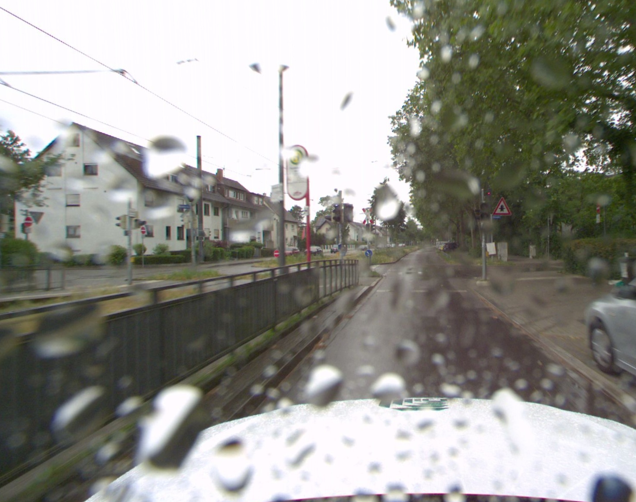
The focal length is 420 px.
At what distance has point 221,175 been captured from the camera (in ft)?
211

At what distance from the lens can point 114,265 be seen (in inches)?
1475

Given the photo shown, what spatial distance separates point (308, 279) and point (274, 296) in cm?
203

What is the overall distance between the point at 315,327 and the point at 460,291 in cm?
716

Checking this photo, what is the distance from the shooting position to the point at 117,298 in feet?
45.4

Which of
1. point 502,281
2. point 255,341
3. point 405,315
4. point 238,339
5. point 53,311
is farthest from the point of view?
point 502,281

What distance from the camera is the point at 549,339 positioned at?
5870mm

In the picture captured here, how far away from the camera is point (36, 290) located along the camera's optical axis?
1680 centimetres

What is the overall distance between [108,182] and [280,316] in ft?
128

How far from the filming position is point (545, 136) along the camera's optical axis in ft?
26.8

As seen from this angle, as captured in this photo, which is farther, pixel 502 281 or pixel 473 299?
pixel 502 281

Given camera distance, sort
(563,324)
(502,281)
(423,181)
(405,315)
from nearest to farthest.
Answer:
(563,324) → (405,315) → (502,281) → (423,181)

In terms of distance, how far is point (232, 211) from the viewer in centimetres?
5847

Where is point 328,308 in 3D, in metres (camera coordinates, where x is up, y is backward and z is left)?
(-1.20, -9.09, -0.30)

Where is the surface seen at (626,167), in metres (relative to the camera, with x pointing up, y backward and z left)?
(2.69, -11.81, -10.05)

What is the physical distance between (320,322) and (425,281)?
377 inches

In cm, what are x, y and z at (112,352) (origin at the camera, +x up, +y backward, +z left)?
(-69, -329, 137)

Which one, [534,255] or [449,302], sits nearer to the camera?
[449,302]

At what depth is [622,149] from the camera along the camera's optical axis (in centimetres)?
1213

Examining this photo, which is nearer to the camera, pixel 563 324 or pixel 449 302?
pixel 563 324

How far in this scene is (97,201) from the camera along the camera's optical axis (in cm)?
4150

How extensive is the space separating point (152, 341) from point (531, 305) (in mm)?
8249

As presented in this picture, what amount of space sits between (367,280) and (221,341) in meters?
12.6
